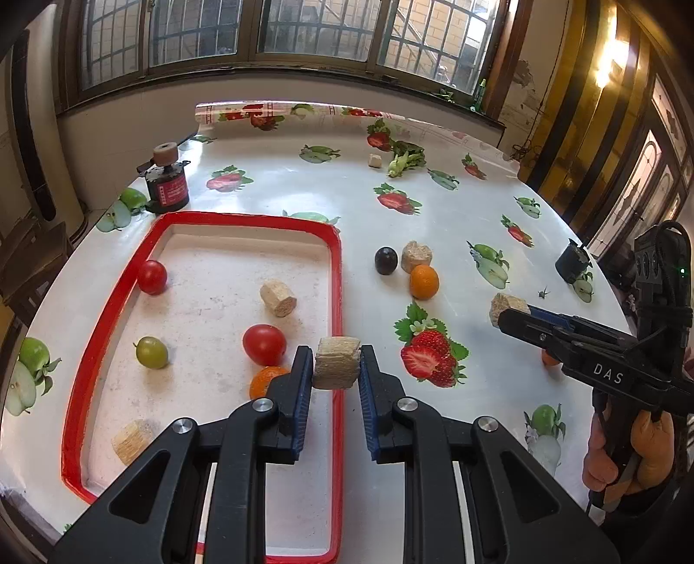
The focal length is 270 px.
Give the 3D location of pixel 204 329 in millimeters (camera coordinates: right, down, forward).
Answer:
(-112, 39, 210)

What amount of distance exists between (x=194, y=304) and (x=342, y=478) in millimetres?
192

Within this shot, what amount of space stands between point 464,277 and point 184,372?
32.4 cm

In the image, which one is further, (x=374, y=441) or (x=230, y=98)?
(x=230, y=98)

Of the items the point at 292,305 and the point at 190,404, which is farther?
the point at 292,305

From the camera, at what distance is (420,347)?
0.236 meters

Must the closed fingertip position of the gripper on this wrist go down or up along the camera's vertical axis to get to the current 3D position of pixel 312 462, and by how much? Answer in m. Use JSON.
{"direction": "down", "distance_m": 0.090}

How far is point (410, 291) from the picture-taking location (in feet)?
0.882

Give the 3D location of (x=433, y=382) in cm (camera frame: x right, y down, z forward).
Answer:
(8.9, 8.7, 21.4)

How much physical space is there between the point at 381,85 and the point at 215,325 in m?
1.290

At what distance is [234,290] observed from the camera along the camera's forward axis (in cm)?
24.2

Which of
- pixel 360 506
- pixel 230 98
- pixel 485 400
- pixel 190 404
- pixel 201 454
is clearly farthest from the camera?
pixel 230 98

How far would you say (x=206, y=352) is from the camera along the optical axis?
0.198 m

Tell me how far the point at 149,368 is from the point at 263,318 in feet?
0.371

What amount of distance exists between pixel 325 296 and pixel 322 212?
0.143 metres

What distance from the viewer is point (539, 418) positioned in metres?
0.194

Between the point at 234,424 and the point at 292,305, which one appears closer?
the point at 234,424

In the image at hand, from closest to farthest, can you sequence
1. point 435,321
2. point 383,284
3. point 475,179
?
point 435,321 → point 383,284 → point 475,179

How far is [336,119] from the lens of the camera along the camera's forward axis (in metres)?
0.523

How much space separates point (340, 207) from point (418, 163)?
0.301 meters

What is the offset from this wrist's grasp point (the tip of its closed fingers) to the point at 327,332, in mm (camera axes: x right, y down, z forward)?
(-5, 7, 100)

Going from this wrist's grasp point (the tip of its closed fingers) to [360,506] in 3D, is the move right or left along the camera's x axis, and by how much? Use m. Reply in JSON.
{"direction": "right", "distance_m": 0.019}

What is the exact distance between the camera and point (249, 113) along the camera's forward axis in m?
0.427

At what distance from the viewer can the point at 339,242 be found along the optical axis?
266 mm

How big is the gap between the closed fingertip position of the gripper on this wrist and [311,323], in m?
0.105

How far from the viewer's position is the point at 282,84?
999mm

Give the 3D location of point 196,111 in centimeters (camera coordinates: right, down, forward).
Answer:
(-27.3, -34.5, 40.0)
